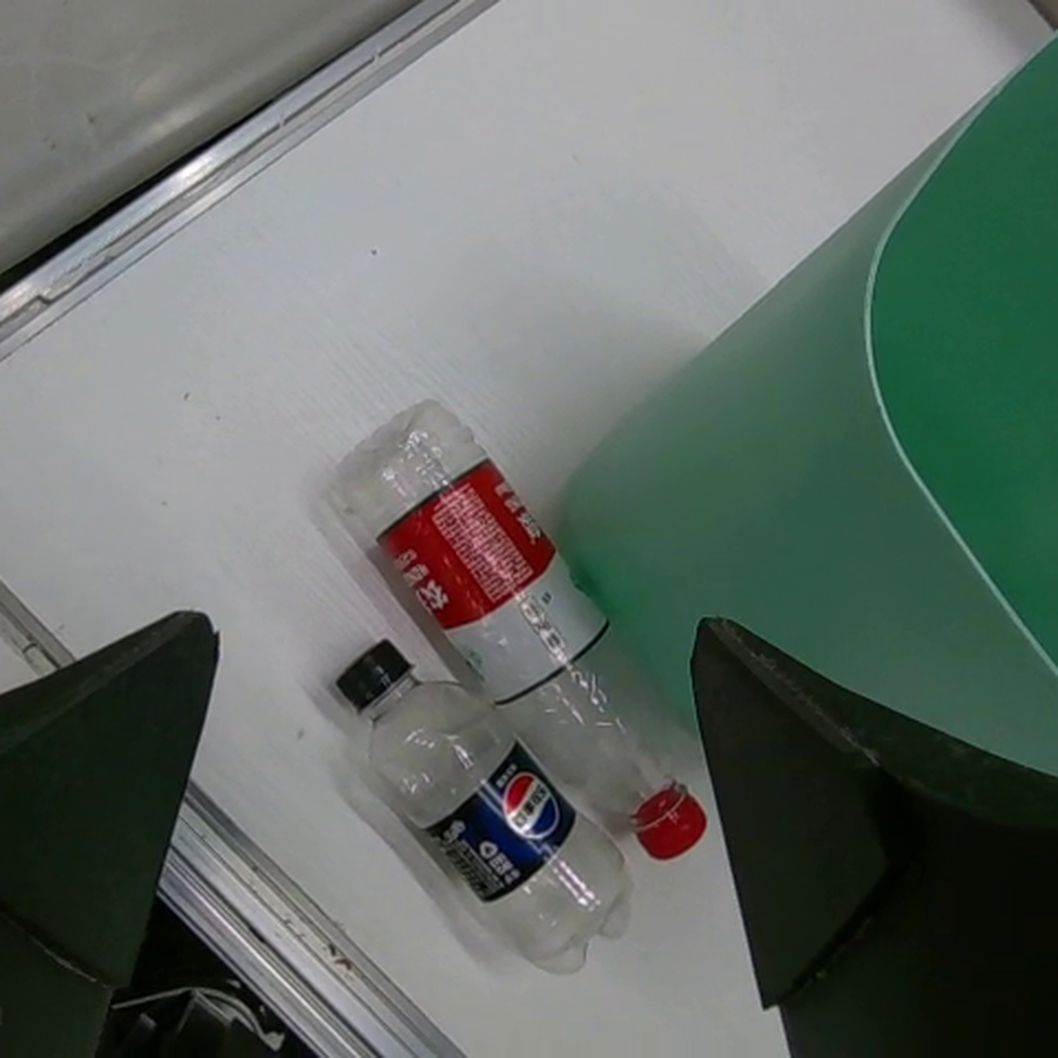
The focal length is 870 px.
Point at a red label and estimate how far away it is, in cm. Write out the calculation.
Position in the image: (468, 549)
Edge pixels: (413, 589), (524, 509)
Span in the image = sqrt((524 - 413)**2 + (589 - 509)**2) = 137 px
Real span ~ 5.9 cm
Depth = focal length * real span / span in the image = 870 * 5.9 / 137 = 37.5 cm
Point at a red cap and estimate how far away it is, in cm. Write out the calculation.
Position in the image: (668, 821)
Edge pixels: (644, 849), (694, 799)
Span in the image = sqrt((694 - 644)**2 + (849 - 799)**2) = 71 px
Real span ~ 3.2 cm
Depth = focal length * real span / span in the image = 870 * 3.2 / 71 = 39.2 cm
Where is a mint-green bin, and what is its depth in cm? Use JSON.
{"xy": [1008, 457], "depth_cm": 38.5}
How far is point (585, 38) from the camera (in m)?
0.48
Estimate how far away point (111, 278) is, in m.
0.40
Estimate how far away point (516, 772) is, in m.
0.36
